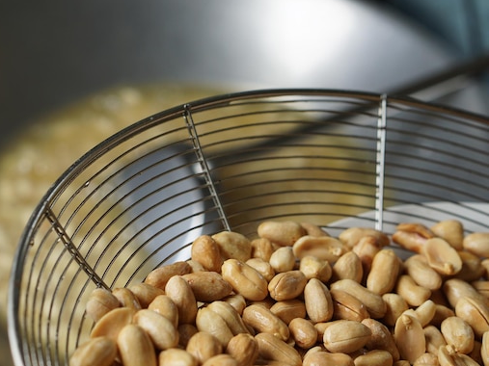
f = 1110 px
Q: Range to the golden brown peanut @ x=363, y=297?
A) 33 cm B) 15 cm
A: A
